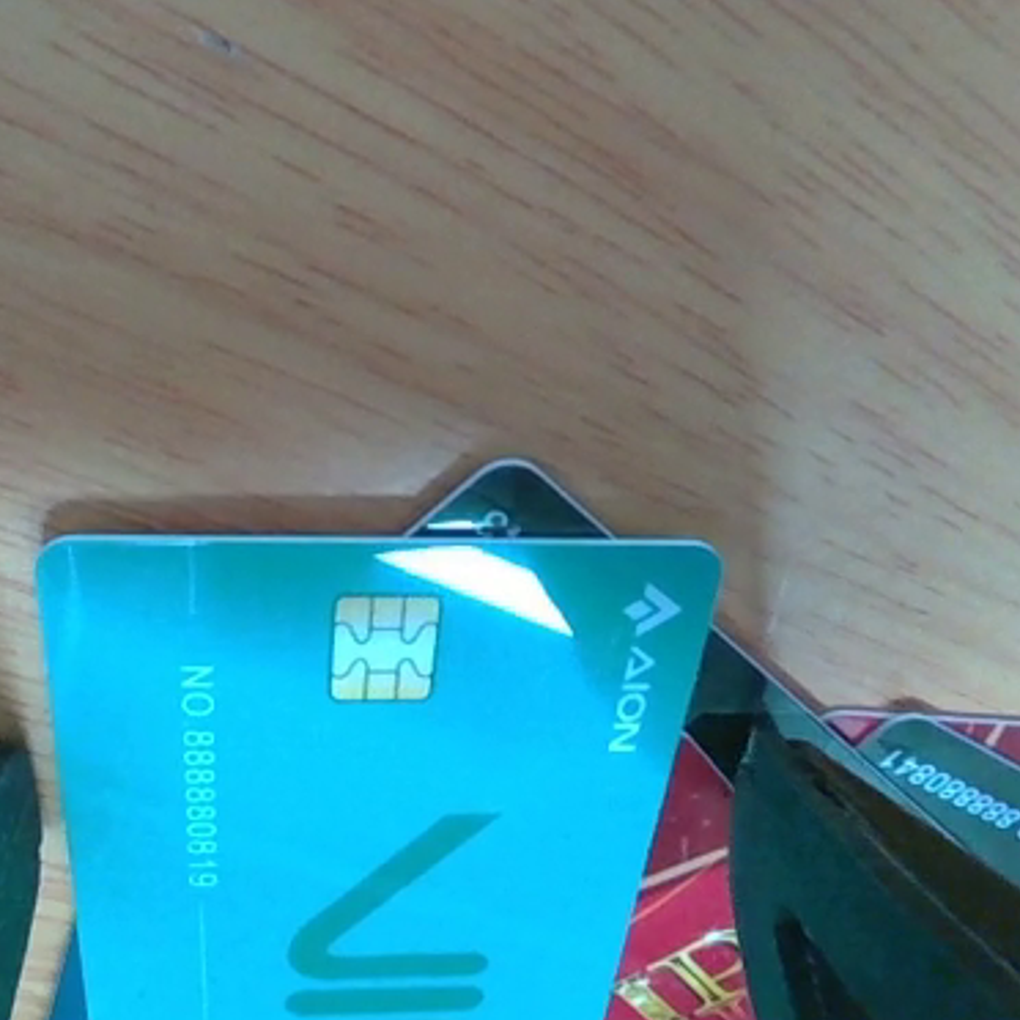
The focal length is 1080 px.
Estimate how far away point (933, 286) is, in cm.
7.8
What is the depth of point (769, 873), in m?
0.09
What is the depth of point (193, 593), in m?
0.08
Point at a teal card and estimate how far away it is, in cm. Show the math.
Pixel: (368, 766)
Endpoints: (67, 810), (656, 810)
Span in the image = 656 - 67 = 589 px
Real span ≈ 5.3 cm
Depth = focal length × real span / span in the image = 1080 × 5.3 / 589 = 9.7 cm
